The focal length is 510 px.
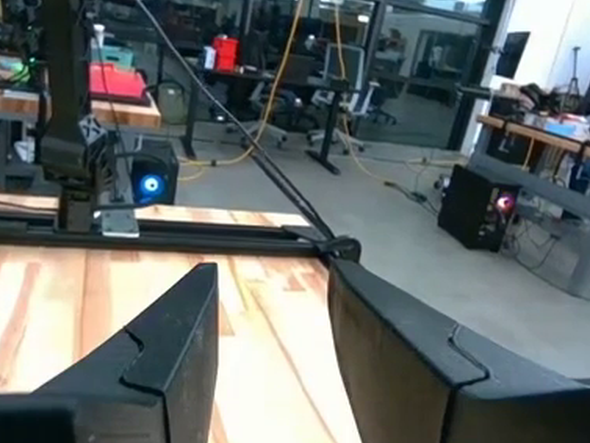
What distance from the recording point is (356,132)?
5476mm

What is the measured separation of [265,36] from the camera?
14.673 ft

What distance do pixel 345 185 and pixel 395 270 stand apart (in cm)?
158.9

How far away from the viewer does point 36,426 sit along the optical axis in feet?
0.114

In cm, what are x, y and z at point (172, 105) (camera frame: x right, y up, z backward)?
(-116.1, 109.8, -471.0)

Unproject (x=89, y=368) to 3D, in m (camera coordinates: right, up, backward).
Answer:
(-0.026, -0.019, -0.063)

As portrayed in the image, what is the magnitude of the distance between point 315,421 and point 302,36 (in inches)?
190.31

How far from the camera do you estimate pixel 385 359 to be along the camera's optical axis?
0.290 feet

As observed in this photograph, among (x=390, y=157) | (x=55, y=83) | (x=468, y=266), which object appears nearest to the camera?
(x=55, y=83)

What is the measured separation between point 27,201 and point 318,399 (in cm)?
54.2

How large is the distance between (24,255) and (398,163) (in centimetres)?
494.8

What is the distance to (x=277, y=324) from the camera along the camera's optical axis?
0.604m

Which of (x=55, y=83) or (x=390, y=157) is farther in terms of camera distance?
(x=390, y=157)

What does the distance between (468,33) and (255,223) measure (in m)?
5.255

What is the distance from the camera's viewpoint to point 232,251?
75.5 centimetres

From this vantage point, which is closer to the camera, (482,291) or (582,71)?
(482,291)

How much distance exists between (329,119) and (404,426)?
485.7 centimetres

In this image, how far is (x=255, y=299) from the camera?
64.8 centimetres

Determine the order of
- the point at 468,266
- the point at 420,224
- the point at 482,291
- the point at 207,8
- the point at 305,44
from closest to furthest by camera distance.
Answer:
1. the point at 482,291
2. the point at 468,266
3. the point at 420,224
4. the point at 207,8
5. the point at 305,44

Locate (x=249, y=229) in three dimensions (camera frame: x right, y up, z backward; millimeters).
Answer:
(-76, -12, -826)

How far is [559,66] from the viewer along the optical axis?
486.6 centimetres

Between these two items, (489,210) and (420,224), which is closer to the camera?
(489,210)

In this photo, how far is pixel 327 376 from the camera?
0.533 m
